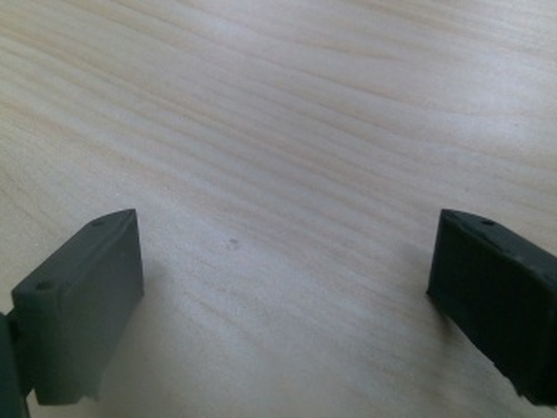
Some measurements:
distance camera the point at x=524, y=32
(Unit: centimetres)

16.0

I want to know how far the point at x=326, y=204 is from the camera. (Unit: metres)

0.115

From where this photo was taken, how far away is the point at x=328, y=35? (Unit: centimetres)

15.3

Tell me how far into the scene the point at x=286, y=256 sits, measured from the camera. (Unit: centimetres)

10.6

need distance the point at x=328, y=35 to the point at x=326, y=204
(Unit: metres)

0.078

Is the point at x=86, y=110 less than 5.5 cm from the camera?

No

